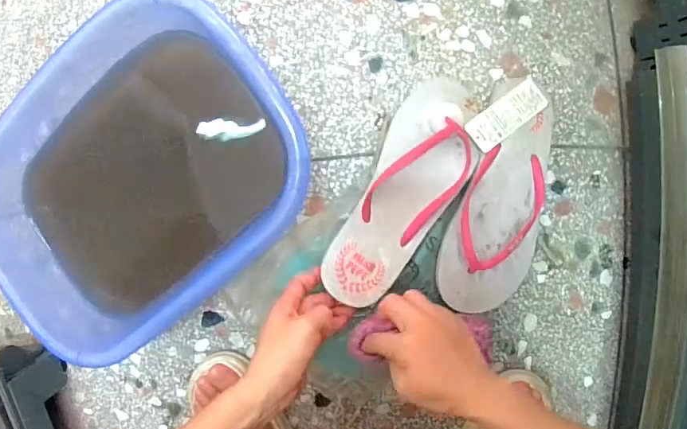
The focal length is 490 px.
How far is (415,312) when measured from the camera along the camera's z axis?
416mm

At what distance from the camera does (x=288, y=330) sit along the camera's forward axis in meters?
0.402

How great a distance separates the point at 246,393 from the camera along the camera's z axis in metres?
0.370

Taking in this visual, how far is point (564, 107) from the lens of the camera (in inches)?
20.24

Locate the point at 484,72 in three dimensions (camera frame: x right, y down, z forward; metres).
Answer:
(0.151, -0.163, 0.513)

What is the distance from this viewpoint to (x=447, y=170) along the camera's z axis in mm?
485

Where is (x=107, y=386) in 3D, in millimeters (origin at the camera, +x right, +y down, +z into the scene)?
(-320, 216, 572)

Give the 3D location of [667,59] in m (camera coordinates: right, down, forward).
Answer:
(0.299, -0.165, 0.377)

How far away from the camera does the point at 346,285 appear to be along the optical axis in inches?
18.27

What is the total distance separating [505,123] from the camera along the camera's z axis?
1.565ft

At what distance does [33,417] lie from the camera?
0.471 meters

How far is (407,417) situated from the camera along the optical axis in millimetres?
564
